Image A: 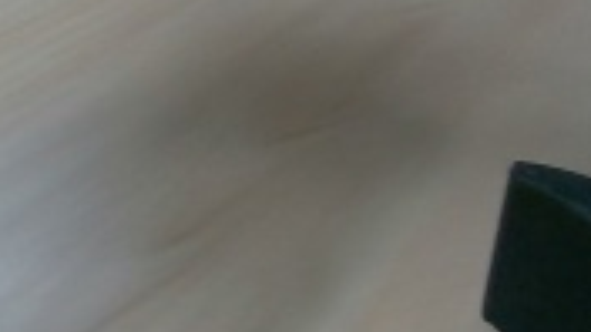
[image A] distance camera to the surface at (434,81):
28.4 centimetres.
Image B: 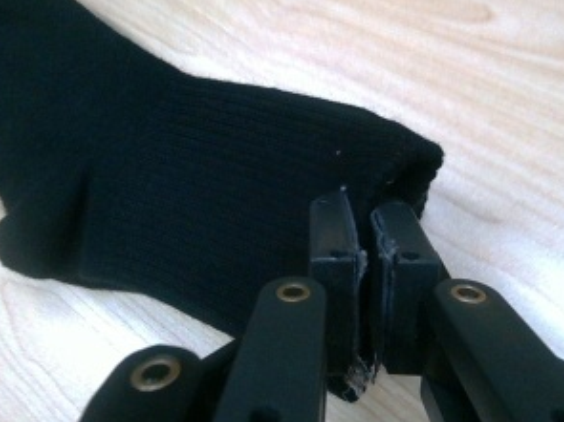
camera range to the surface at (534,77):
17.3 centimetres.
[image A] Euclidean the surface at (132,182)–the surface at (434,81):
13.9 centimetres.
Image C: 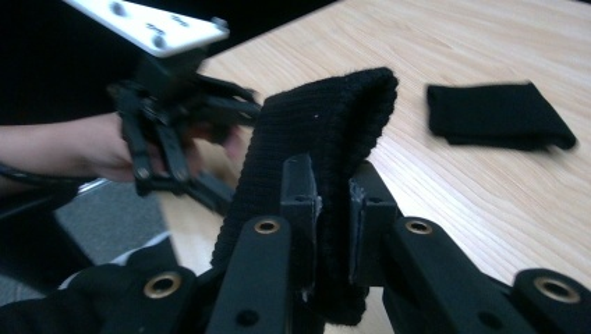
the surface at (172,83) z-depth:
21.6 centimetres.
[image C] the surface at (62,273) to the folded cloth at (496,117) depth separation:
9.0 centimetres.
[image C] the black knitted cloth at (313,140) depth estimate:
9.6 centimetres.
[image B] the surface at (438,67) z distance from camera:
18.2 centimetres.
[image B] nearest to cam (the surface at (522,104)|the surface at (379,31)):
The surface at (522,104).
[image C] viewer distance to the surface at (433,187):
26.7 centimetres.
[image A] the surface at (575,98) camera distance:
31.6 centimetres.
